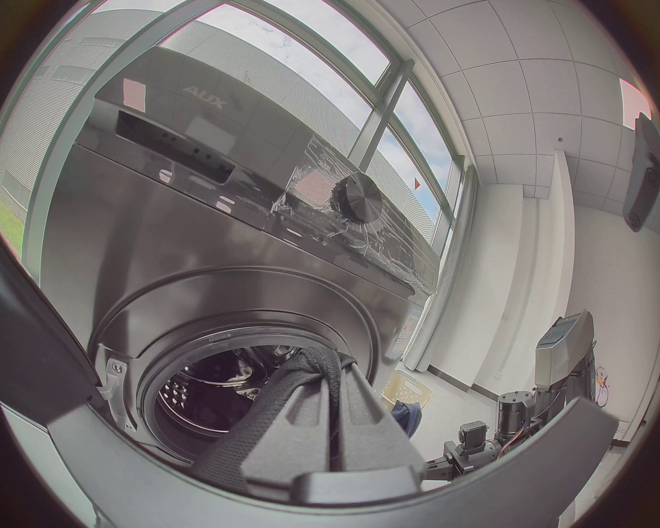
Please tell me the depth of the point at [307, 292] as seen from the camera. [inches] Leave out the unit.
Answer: 8.0
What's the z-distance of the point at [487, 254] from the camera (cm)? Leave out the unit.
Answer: 186.5
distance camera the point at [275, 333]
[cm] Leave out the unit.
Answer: 18.6
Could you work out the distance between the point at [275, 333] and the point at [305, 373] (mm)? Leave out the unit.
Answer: 125
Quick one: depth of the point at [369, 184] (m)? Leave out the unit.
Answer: 0.195
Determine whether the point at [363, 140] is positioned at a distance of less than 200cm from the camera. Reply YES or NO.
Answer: YES
